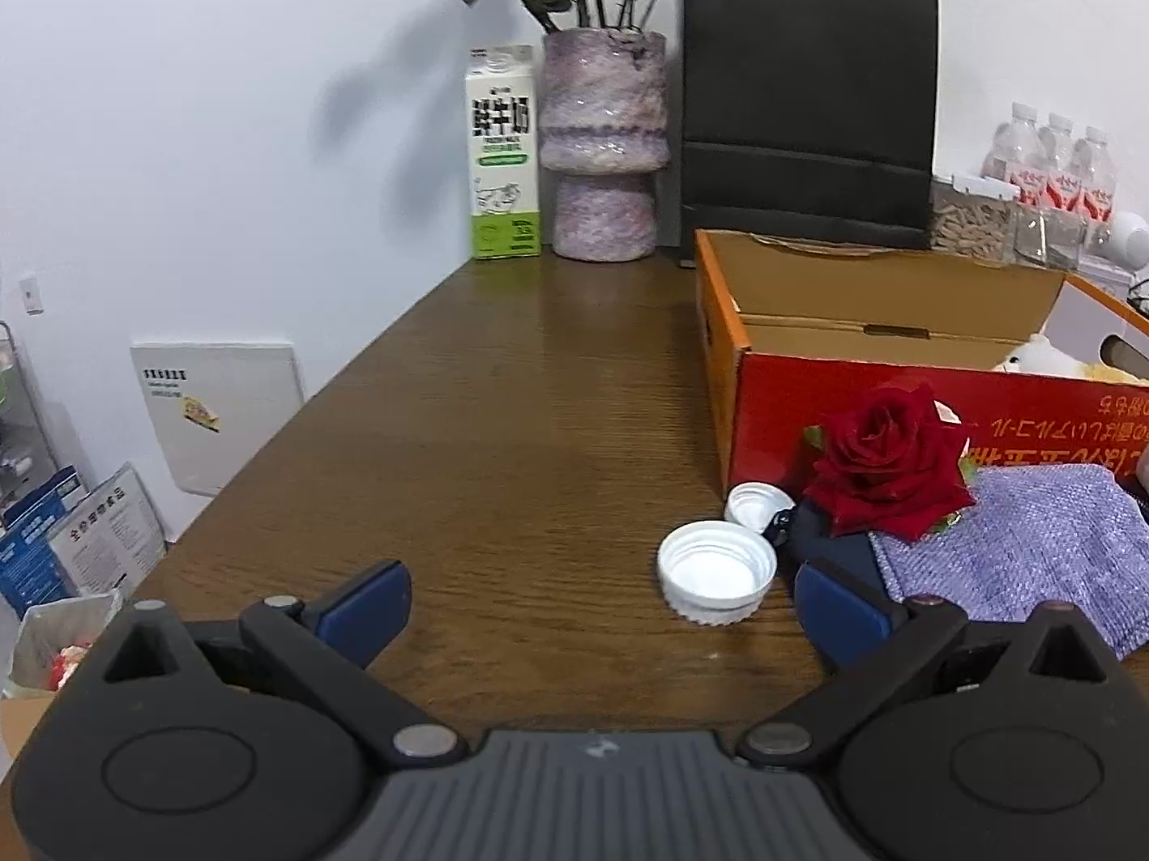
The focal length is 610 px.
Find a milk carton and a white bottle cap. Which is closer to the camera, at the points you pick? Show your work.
Milk carton: at (498, 79), depth ≈ 54.2 cm
White bottle cap: at (715, 565), depth ≈ 20.3 cm
Comparison: 20.3 < 54.2
Closer to the camera: white bottle cap
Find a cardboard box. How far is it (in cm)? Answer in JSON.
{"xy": [805, 324], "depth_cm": 43.9}
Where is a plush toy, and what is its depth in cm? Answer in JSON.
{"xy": [1035, 357], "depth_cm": 29.6}
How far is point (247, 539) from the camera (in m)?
0.234
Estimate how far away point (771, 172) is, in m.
0.540
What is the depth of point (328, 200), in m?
0.726
